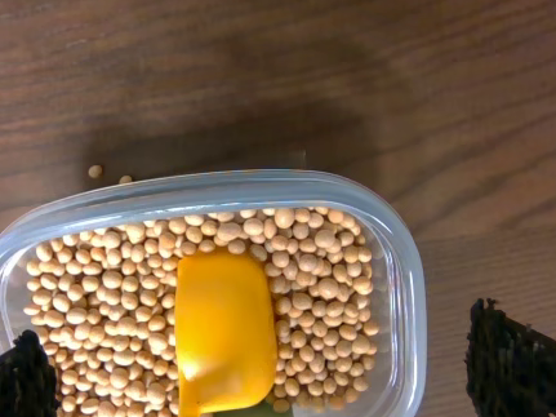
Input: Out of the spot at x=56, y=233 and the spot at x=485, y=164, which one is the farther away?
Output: spot at x=485, y=164
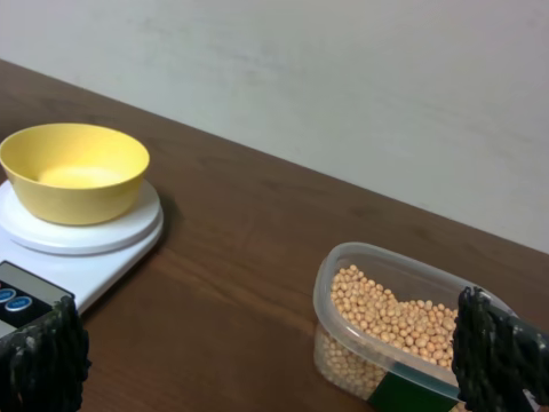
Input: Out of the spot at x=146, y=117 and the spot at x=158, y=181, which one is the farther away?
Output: spot at x=146, y=117
